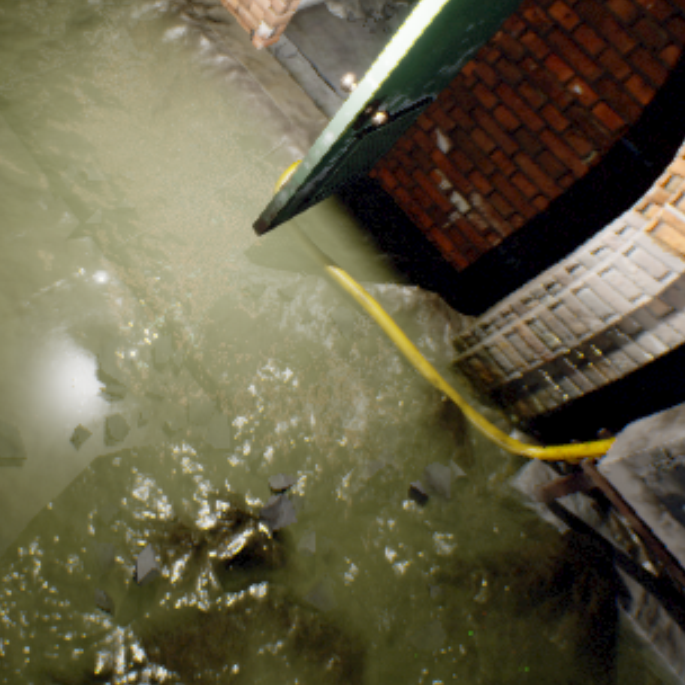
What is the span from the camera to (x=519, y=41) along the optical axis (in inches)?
141

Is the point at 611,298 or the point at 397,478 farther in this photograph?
the point at 397,478

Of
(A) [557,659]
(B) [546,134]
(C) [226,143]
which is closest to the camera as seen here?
(B) [546,134]

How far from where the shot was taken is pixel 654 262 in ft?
10.8

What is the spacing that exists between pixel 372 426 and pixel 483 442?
0.63m

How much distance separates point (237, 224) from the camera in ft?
14.0

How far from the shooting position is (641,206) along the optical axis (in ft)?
10.7

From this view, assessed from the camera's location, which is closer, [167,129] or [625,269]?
[625,269]

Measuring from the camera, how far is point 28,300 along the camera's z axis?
3.66 meters

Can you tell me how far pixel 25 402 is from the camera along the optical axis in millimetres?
3476

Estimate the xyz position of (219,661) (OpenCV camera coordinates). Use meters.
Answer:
(-0.52, 1.24, 3.12)

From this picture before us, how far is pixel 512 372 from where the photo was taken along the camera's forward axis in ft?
13.4

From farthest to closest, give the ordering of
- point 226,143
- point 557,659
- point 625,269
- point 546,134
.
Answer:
1. point 226,143
2. point 557,659
3. point 546,134
4. point 625,269

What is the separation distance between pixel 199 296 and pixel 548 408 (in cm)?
196

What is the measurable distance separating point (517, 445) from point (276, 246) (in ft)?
5.69

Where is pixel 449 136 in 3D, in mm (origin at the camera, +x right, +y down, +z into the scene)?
(595, -1195, 4115)

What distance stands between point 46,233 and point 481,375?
256 cm

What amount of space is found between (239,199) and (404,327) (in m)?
1.24

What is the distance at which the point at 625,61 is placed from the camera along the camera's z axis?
3363 millimetres

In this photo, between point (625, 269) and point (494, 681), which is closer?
point (625, 269)

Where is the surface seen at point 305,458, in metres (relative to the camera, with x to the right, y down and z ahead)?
(-0.21, 0.55, 3.79)

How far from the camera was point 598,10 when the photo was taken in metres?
3.30

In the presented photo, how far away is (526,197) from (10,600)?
3.16 meters
